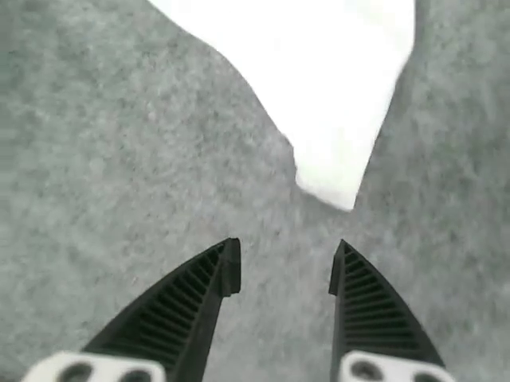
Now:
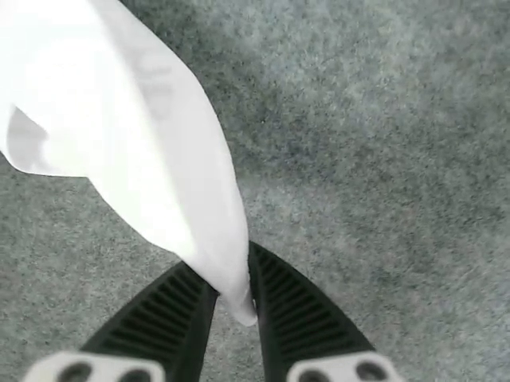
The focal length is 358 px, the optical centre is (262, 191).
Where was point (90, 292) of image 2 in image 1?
hidden
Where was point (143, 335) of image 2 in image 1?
on the gripper
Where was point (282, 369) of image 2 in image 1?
on the gripper
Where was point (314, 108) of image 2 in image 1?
out of view
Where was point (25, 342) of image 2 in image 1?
hidden
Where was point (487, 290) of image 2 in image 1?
out of view
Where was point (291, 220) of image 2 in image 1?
[470, 256]
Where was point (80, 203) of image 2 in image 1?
[259, 190]
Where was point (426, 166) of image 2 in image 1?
out of view
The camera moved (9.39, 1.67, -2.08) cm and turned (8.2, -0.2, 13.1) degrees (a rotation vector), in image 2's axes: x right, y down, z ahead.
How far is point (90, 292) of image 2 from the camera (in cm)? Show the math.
Same point in image 1: hidden, so can't triangulate
Estimated depth ≈ 20.0 cm
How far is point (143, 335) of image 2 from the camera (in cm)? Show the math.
Same point in image 1: it moves with the camera, so can't triangulate
Estimated depth ≈ 8.6 cm
